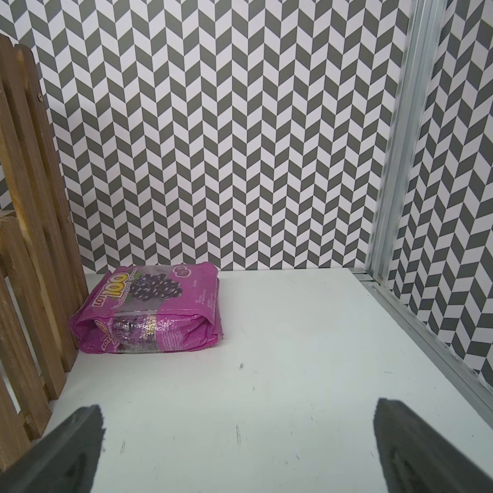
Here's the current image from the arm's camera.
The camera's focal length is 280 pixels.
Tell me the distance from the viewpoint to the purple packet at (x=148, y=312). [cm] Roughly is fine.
32 cm.
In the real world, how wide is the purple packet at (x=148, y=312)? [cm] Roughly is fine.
17 cm.
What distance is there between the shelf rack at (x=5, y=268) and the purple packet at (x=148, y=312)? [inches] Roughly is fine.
6 in.
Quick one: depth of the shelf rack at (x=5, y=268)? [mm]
221 mm.
